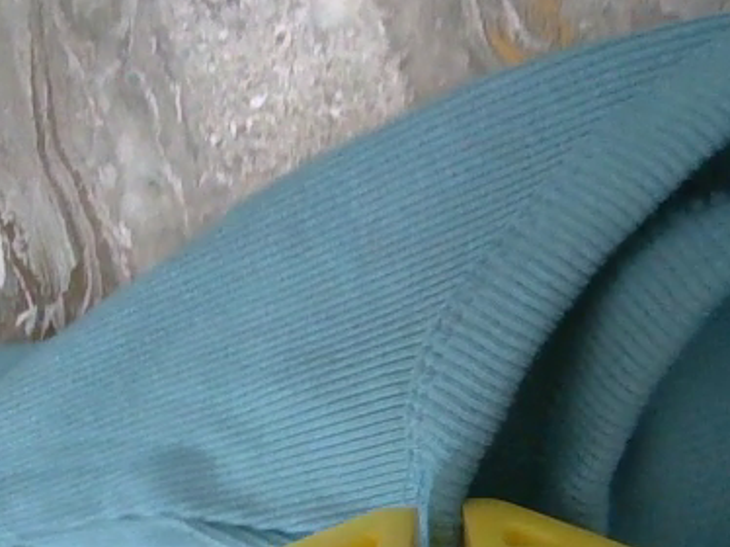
Prompt: Can you see whether the spot at (721, 469) or the spot at (254, 538) is farther from the camera?
Response: The spot at (254, 538).

Prompt: I'd like the distance from the camera to the spot at (686, 92).
Response: 9.2 cm.

Prompt: How far does the camera sit from the spot at (691, 245)?
Response: 9.1 cm.

Prompt: What depth would a depth sensor at the camera report for the spot at (98, 465)?
Response: 16.9 cm.

Prompt: Estimate the distance that separates the spot at (695, 251) and the spot at (686, 92).
Response: 2.0 cm.

